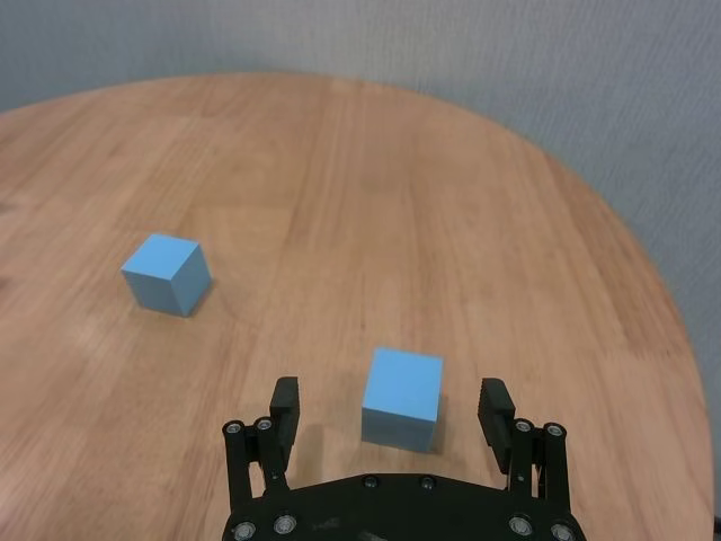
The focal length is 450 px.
gripper opening for the small matte light-blue cube @ (166,273) (m): 0.045
gripper opening for the blue cube @ (401,400) (m): 0.029
the blue cube @ (401,400)/the small matte light-blue cube @ (166,273) farther from lens: small matte light-blue cube
